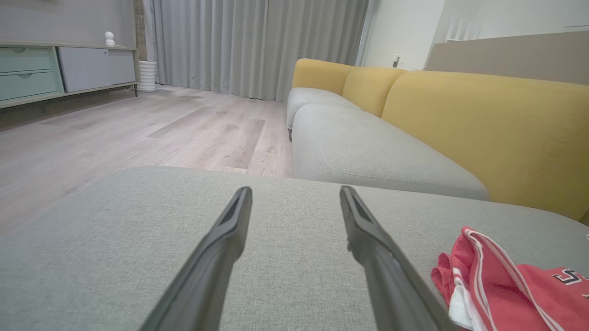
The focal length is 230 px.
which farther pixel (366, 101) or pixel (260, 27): Pixel (260, 27)
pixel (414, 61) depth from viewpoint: 71.9 inches
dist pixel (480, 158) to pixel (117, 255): 40.2 inches
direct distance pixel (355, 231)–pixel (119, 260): 10.0 inches
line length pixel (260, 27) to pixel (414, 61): 90.5 inches
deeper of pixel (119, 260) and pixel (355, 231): Pixel (119, 260)
